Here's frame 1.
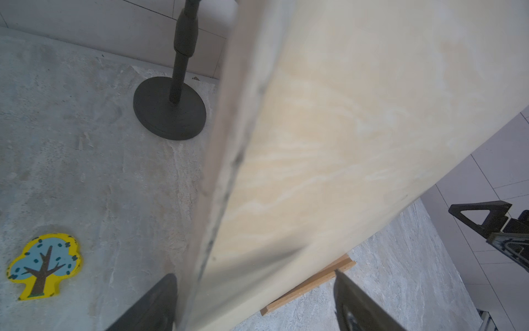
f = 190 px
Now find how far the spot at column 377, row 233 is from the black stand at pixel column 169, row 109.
~543 millimeters
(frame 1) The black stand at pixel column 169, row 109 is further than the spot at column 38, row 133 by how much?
~80 millimeters
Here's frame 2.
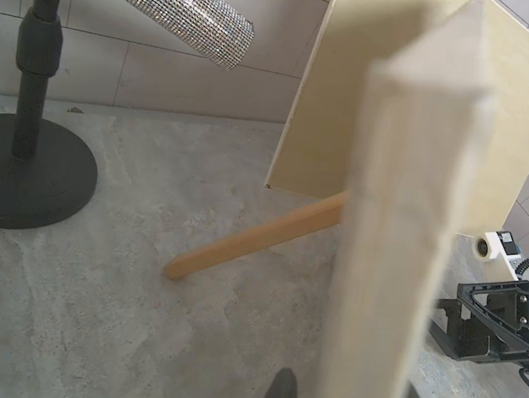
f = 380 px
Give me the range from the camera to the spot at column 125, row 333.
~332 millimeters
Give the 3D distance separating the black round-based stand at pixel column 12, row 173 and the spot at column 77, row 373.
~163 millimeters
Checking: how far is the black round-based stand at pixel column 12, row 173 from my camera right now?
~359 millimeters
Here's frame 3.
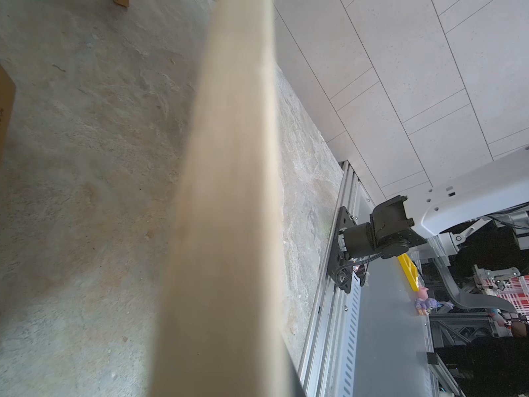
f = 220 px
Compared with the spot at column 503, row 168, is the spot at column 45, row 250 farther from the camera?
No
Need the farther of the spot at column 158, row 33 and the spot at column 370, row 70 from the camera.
The spot at column 370, row 70
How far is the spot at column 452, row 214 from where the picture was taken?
~350 millimeters
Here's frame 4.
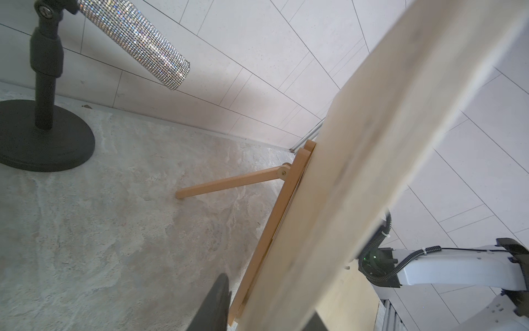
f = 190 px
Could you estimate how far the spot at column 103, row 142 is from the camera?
~321 millimeters
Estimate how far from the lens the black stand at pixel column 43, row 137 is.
~255 millimeters
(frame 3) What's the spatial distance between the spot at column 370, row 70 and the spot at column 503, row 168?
~365 millimeters
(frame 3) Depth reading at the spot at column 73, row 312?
~154 millimeters
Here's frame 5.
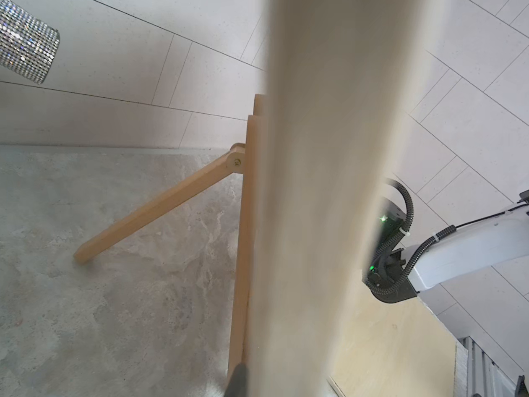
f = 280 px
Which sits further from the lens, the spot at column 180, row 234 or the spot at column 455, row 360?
The spot at column 455, row 360
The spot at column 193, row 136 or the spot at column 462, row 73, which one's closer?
The spot at column 193, row 136
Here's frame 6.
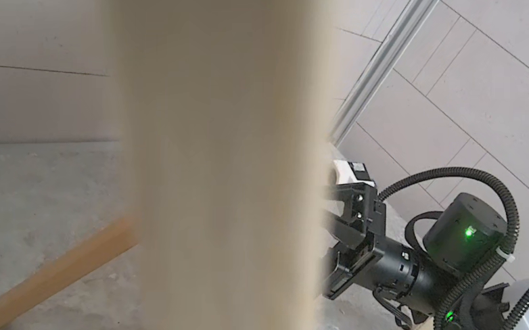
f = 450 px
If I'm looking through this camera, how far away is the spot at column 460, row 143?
~824 millimeters
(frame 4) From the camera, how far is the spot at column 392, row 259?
~437 millimeters
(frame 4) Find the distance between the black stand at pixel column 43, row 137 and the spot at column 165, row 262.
~235 millimeters
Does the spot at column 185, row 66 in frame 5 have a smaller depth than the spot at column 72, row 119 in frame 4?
No
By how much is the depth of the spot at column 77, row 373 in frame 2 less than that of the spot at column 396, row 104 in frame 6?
594 millimeters
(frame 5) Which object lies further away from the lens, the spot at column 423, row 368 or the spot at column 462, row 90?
The spot at column 462, row 90
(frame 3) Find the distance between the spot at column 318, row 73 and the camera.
~607 millimeters
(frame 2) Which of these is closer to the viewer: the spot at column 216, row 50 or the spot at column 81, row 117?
The spot at column 216, row 50
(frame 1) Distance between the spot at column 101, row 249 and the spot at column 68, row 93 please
~206 millimeters
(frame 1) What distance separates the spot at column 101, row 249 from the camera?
~209 millimeters
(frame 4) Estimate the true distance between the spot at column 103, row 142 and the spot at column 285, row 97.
~490 millimeters
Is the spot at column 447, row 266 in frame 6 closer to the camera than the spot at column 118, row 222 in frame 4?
No
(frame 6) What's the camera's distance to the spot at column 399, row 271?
~471 millimeters
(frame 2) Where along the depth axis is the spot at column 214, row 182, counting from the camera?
~465 millimeters
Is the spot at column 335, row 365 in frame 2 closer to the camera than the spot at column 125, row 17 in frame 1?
Yes
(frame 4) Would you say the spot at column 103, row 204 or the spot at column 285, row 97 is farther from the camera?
The spot at column 285, row 97
